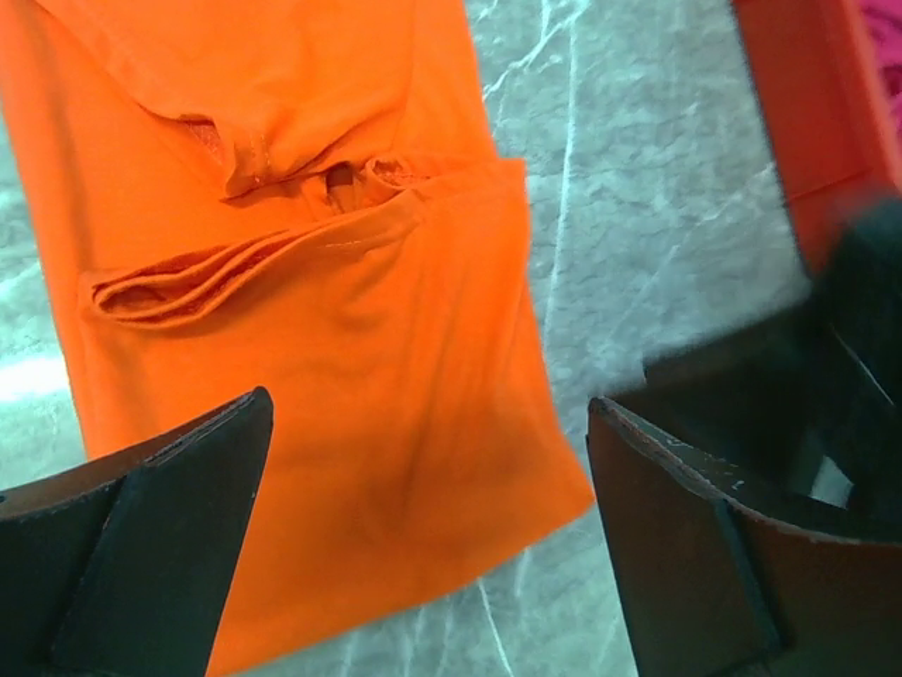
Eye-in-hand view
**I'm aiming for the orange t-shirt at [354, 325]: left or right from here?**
Left

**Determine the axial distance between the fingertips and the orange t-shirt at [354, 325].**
3.0 inches

